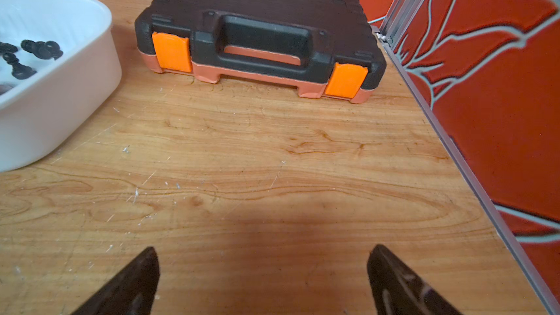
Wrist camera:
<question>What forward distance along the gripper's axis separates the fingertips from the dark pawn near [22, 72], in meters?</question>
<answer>Approx. 0.162 meters.</answer>
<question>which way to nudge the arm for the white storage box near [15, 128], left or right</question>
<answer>Pretty sure it's left.</answer>
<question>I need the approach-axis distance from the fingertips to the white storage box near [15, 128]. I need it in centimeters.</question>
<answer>Close to 6.8 centimeters.</answer>
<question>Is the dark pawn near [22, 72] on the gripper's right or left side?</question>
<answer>It's left for the dark pawn near [22, 72].</answer>
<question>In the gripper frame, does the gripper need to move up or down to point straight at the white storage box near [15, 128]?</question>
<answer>Shift up.</answer>
